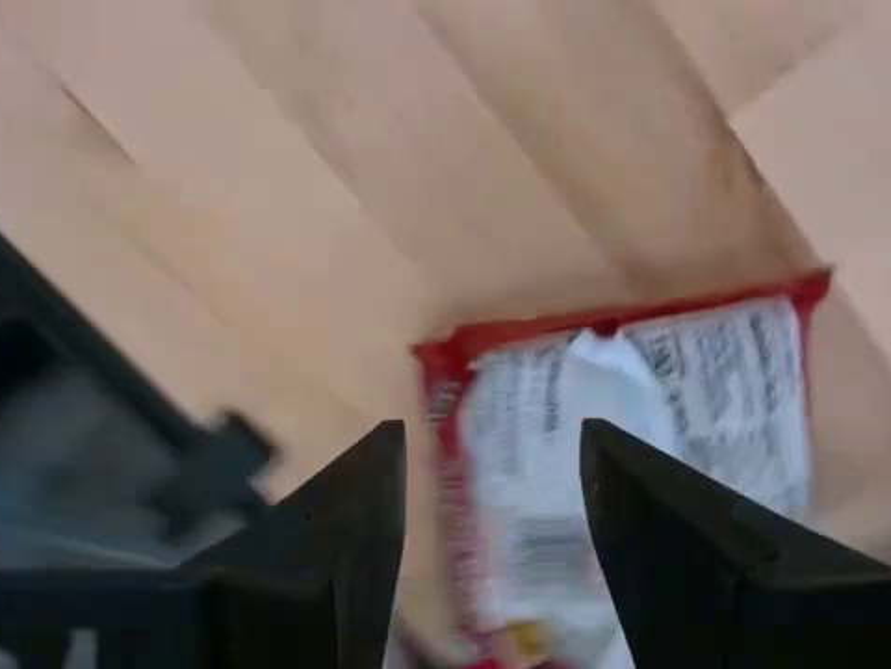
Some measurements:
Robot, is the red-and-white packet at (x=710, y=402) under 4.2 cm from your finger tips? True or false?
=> false
